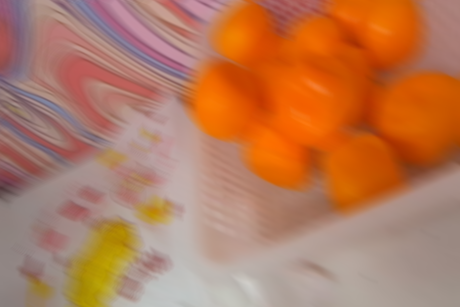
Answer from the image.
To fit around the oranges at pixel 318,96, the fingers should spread 7.2 centimeters.
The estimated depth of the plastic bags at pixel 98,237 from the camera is 40.6 centimeters.
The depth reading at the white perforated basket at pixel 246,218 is 30.3 centimeters.
